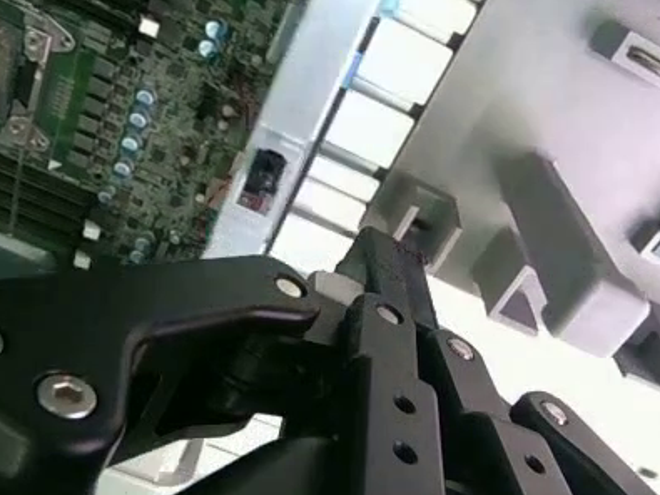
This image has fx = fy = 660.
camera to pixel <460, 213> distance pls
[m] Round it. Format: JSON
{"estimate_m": 0.38}

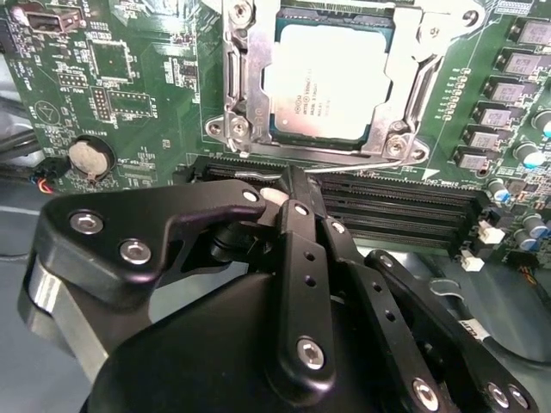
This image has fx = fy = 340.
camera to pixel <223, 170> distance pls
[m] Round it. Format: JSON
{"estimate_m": 0.17}

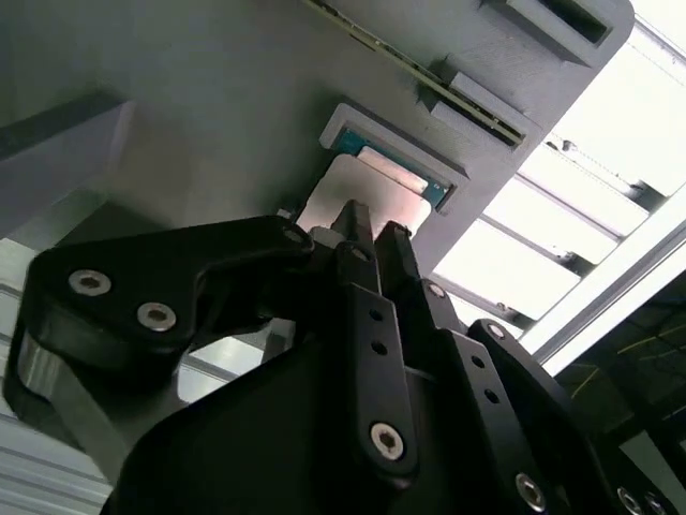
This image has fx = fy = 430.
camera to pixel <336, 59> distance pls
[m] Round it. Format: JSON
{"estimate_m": 0.15}

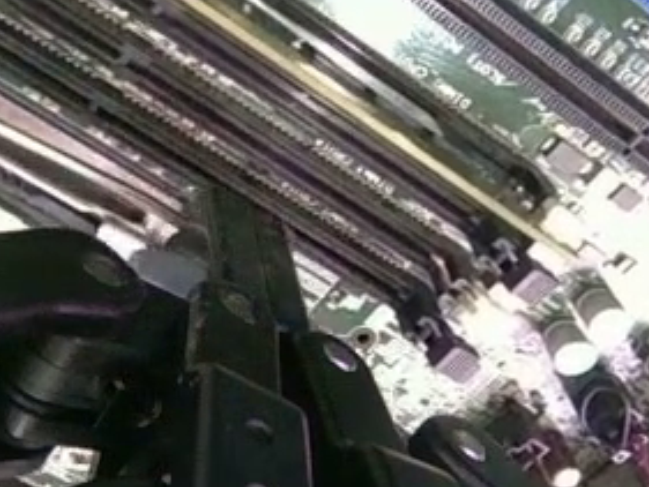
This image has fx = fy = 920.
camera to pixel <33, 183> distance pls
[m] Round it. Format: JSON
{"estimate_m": 0.16}

